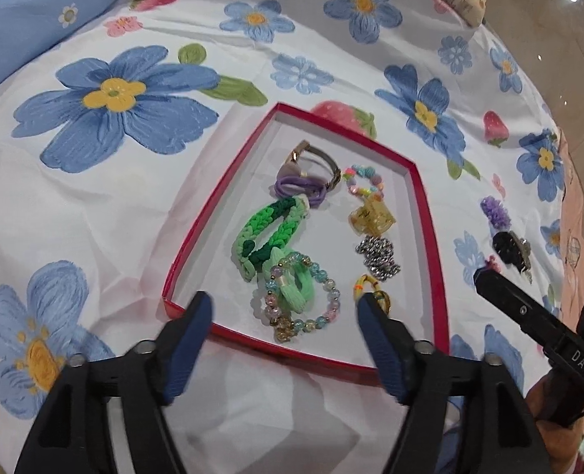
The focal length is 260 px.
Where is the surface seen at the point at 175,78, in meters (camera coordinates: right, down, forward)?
(-0.154, -0.210, 0.269)

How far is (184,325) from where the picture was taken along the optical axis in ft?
0.282

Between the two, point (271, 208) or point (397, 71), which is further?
point (397, 71)

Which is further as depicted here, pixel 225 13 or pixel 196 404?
pixel 225 13

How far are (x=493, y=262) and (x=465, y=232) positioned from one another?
7.3cm

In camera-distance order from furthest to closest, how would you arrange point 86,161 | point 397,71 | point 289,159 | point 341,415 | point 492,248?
1. point 397,71
2. point 492,248
3. point 289,159
4. point 86,161
5. point 341,415

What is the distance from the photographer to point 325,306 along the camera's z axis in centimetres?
18.2

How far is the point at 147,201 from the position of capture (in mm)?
179

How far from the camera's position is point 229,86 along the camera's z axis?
305mm

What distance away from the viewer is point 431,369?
0.205ft

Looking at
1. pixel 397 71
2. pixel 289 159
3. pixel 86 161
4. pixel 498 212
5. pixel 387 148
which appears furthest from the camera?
pixel 397 71

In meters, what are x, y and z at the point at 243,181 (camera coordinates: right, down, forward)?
(-0.043, -0.050, 0.225)

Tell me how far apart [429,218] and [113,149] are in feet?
1.091

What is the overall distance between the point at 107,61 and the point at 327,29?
41.4cm

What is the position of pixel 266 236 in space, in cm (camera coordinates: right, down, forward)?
(-2.0, 0.0, 20.2)

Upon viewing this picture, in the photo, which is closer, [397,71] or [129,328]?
[129,328]

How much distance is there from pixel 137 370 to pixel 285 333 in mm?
110

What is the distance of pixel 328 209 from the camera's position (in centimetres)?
24.8

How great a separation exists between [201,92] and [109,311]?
28.0 cm

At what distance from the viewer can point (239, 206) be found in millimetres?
208

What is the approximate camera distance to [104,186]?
16.5 centimetres

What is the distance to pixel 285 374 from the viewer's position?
5.16 inches

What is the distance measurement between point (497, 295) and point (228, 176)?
0.710 feet
